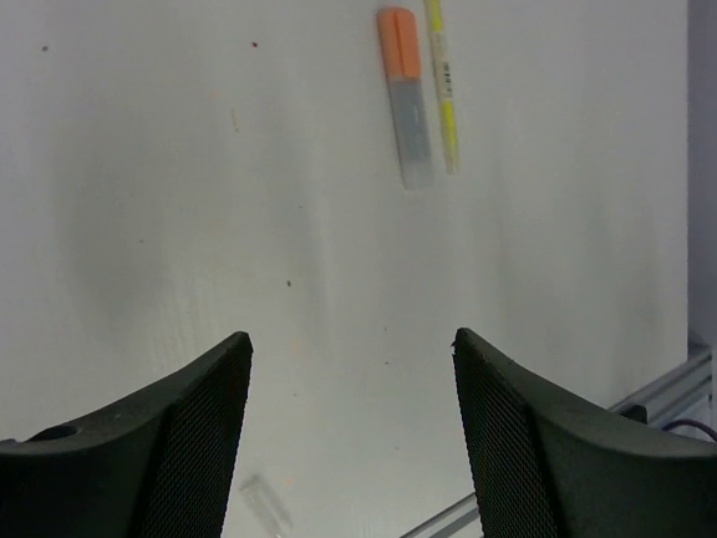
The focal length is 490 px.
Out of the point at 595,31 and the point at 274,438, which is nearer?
the point at 274,438

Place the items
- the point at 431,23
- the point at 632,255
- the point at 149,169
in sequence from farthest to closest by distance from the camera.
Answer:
the point at 632,255 > the point at 431,23 > the point at 149,169

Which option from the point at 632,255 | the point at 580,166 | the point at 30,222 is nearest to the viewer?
the point at 30,222

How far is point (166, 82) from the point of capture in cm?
25.0

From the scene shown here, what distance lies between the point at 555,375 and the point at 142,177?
39.8cm

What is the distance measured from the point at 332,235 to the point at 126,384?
146mm

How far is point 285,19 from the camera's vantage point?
28.5cm

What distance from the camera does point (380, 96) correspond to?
327 millimetres

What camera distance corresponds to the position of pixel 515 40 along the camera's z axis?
40.4cm

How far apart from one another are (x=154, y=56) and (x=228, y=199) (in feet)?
0.26

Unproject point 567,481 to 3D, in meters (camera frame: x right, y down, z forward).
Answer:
(0.030, 0.030, 0.069)

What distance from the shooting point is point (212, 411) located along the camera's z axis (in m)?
0.11

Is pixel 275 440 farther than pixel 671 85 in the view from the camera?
No

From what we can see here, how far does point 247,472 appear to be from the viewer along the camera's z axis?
0.28 metres

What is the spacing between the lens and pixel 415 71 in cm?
32.3

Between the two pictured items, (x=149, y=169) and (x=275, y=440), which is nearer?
(x=149, y=169)

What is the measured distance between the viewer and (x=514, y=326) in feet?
1.39

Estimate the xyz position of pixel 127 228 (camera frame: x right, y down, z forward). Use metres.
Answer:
(-0.116, -0.020, 0.242)

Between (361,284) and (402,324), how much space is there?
4.7cm

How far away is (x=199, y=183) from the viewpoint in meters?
0.26

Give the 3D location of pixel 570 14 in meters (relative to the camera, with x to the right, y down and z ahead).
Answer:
(0.193, -0.232, 0.446)

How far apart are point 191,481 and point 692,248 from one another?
0.76 meters

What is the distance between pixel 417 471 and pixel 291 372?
14.0 centimetres
